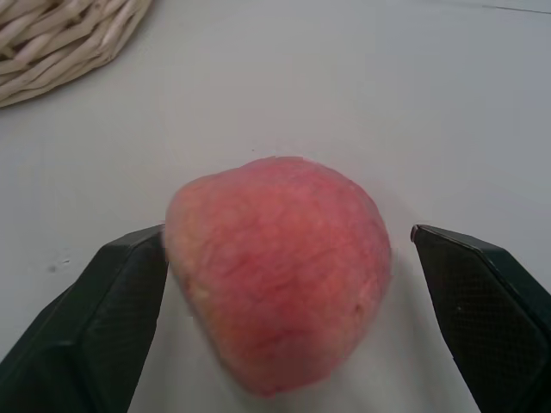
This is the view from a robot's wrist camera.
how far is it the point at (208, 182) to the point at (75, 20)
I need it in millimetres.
~144 mm
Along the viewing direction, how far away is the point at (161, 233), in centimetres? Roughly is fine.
~8 cm
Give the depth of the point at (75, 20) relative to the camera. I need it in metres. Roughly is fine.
~0.16 m
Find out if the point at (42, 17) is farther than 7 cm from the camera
yes
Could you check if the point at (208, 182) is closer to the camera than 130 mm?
yes
